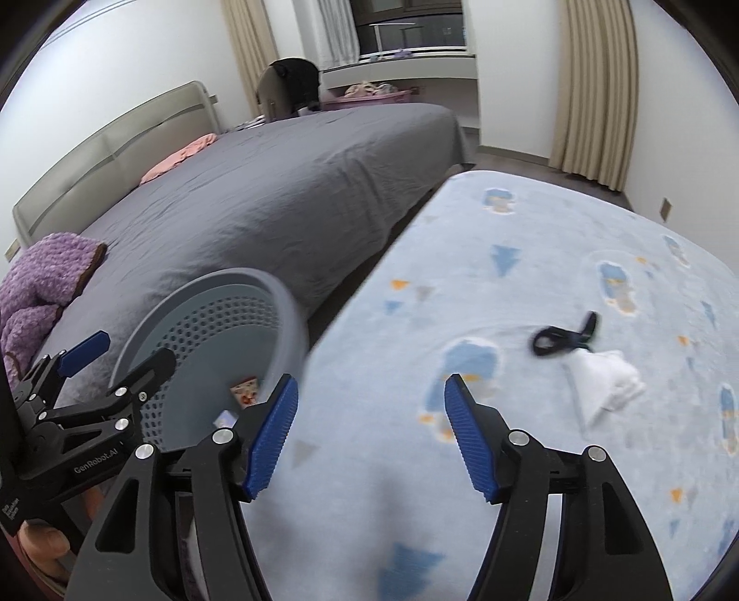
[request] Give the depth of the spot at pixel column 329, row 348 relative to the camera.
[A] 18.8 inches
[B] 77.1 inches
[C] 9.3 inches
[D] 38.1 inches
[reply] [C]
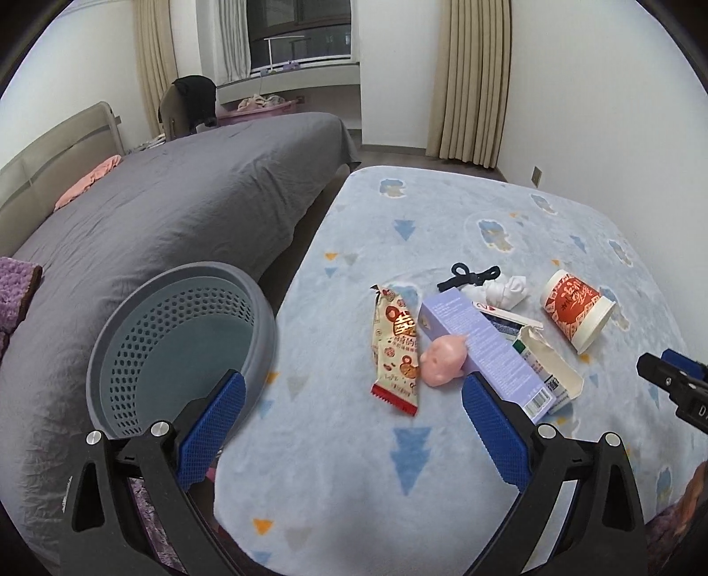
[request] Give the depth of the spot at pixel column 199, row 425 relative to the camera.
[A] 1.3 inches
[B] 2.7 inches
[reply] [B]
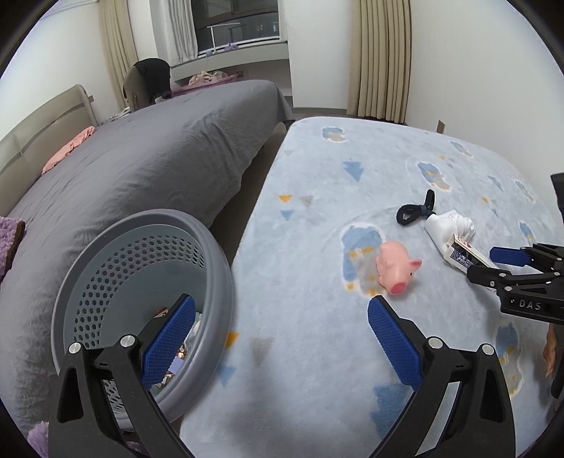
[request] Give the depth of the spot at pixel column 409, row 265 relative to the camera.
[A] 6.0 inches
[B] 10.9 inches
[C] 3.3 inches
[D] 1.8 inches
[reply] [A]
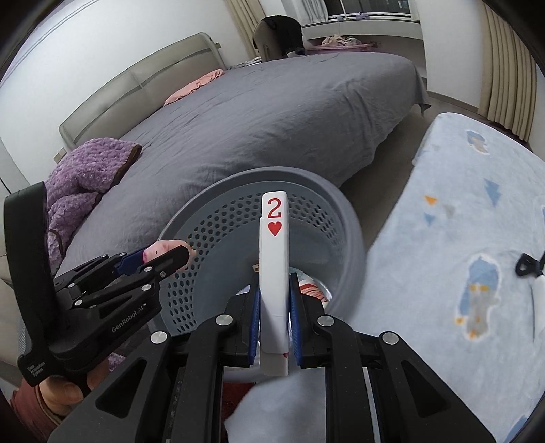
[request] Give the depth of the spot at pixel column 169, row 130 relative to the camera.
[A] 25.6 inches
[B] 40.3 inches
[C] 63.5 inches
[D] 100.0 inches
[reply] [A]
